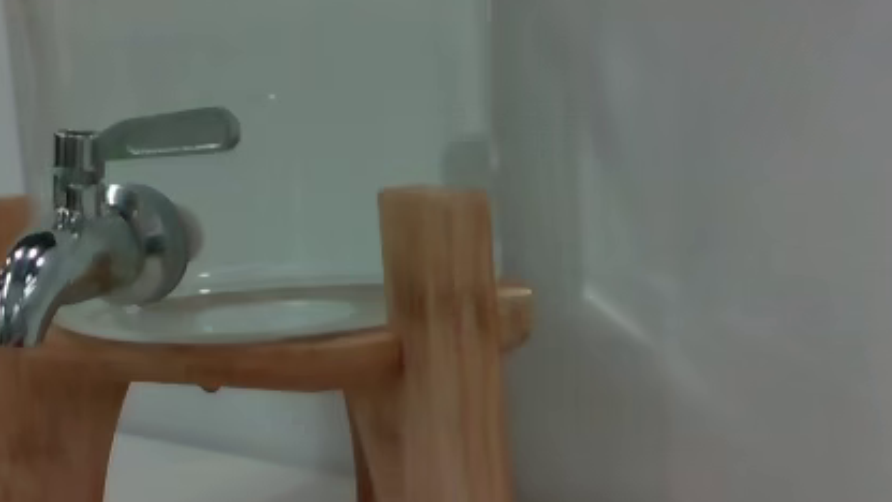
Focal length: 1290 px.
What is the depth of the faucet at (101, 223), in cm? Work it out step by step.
True size ≈ 4.1 cm
Edges: (54, 203), (187, 259)
Size in the image = √((187 − 54)² + (259 − 203)²) = 144 px
Distance = focal length × true size / size in the image = 1290 × 4.1 / 144 = 36.7 cm
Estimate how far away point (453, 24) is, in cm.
38.1
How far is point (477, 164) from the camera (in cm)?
39.0
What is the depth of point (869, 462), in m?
0.44
